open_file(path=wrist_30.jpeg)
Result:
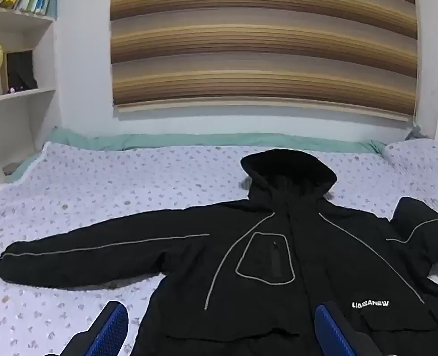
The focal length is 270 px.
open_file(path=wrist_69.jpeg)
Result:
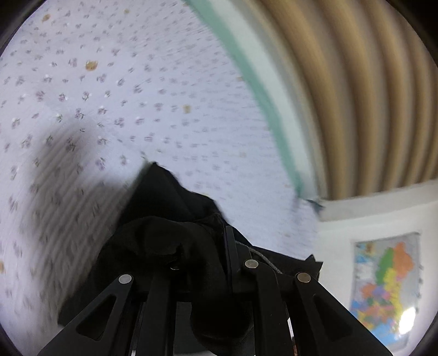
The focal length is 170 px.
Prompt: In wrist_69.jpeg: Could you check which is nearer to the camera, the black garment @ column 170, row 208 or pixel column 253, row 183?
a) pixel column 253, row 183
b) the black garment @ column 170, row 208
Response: b

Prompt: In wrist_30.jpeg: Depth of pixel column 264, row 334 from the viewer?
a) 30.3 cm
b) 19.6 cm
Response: a

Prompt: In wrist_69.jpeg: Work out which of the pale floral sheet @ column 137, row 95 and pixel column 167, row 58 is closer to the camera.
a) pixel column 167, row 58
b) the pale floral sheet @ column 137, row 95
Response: b

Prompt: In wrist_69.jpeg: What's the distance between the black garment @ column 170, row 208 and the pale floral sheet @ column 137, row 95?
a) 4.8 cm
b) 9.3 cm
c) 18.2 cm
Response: c

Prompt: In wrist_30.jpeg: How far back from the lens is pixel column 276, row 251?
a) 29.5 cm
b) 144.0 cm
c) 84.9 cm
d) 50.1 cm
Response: d

